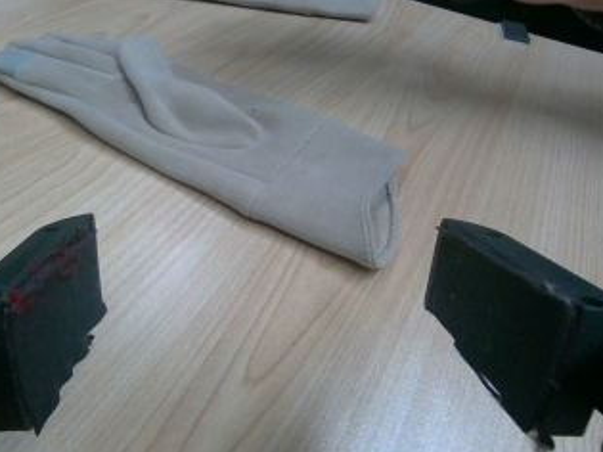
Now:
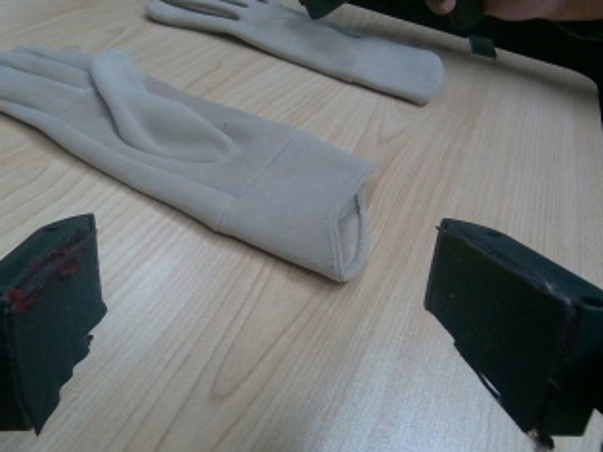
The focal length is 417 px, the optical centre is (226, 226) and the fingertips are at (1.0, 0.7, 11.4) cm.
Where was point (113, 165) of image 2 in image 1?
[143, 151]
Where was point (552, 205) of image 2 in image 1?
[589, 195]
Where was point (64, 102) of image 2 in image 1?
[93, 88]
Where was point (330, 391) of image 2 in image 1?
[364, 377]
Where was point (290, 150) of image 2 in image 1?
[319, 136]
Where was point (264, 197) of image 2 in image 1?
[295, 183]
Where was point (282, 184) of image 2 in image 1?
[312, 170]
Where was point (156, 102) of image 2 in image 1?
[184, 88]
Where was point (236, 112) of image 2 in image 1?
[264, 97]
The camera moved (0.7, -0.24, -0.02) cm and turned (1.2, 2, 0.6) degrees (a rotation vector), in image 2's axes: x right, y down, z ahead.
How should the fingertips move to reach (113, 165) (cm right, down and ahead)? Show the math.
Same point in image 1: (143, 151)
Lens distortion: small
Corrected for the turn = (143, 151) rotated by (-1.2, -2, -0.6) degrees = (127, 160)
Parallax in x = 127 - 113 = 14 px
Pixels from centre = 127 - 226 = -99 px
Depth = (focal length * move right - pixels from centre * move ahead) / parallax = (417 * 0.7 - (-99) * (-0.02)) / 14 = (291.9 - 1.98) / 14 = 289.92 / 14 = 20.7 cm
Right of the camera = (x - centre x) * depth / focal length = (113 - 226) * 20.7 / 417 = -5.6 cm
Down from the camera = (y - centre y) * depth / focal length = (165 - 226) * 20.7 / 417 = -3.0 cm
Offset = (right, down, depth) - fingertips = (-5.6, -3.0, 20.7) - (1.0, 0.7, 11.4) = (-6.6, -3.7, 9.3) cm
Between the fingers? no
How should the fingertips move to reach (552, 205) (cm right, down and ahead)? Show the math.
Same point in image 1: (589, 195)
Lens distortion: small, but the shift is too small to rely on once the turn is undone
Depth by eye: about 22.7 cm
Right of the camera: about 18.0 cm
Down from the camera: about -1.1 cm
Offset = (right, down, depth) - fingertips = (18.0, -1.1, 22.7) - (1.0, 0.7, 11.4) = (17.0, -1.8, 11.3) cm
Between the fingers? no
